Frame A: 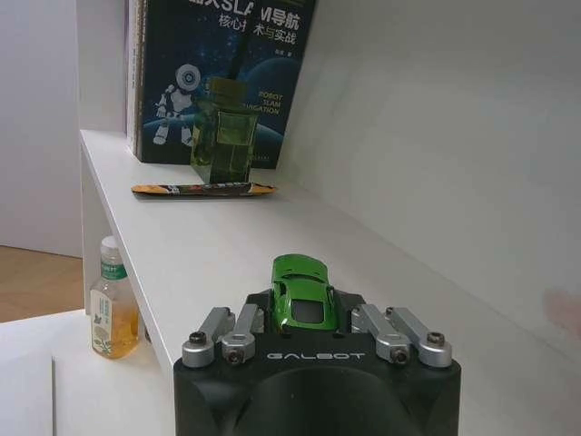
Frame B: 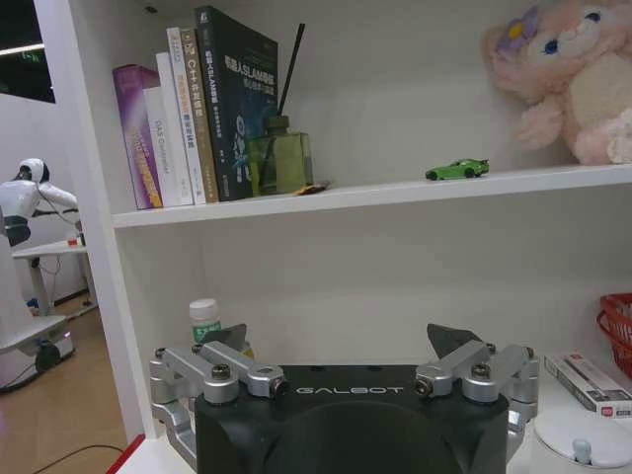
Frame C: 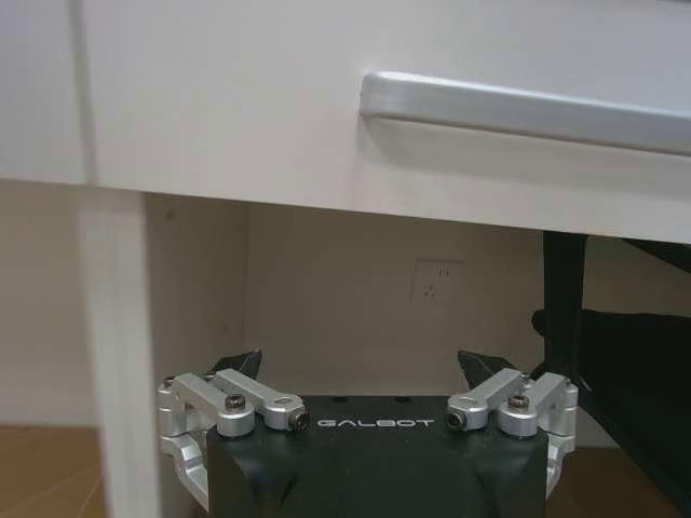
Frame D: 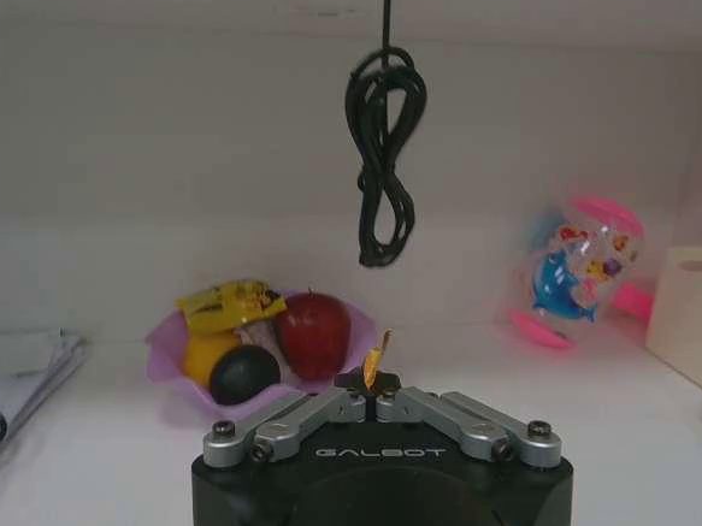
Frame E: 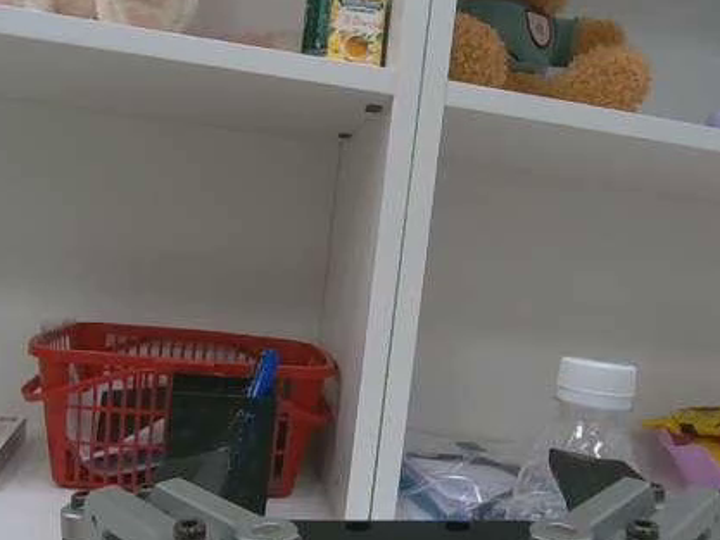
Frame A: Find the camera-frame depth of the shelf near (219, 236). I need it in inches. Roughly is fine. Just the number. 12
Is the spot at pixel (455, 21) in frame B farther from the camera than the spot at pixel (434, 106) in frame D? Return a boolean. true
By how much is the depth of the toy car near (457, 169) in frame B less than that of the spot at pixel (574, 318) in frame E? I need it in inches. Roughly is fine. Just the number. 11
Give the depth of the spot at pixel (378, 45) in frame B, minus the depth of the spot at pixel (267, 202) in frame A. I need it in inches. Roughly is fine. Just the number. 10
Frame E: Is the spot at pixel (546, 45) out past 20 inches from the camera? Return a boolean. true
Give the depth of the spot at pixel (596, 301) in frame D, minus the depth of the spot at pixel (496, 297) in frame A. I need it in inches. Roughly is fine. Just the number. 10
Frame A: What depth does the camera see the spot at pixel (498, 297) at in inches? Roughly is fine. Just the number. 10
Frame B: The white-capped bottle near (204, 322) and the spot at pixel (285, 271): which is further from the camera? spot at pixel (285, 271)
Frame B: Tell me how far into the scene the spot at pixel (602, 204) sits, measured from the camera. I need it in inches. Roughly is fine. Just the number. 25
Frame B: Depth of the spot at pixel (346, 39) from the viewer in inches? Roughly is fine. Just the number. 26
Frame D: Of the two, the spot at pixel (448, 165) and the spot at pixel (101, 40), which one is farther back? spot at pixel (448, 165)
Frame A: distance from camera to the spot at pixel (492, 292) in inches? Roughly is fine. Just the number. 11
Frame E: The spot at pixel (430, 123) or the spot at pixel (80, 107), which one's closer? spot at pixel (430, 123)
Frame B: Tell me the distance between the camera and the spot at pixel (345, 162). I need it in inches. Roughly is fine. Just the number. 27
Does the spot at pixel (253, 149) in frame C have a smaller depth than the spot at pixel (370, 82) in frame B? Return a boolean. true
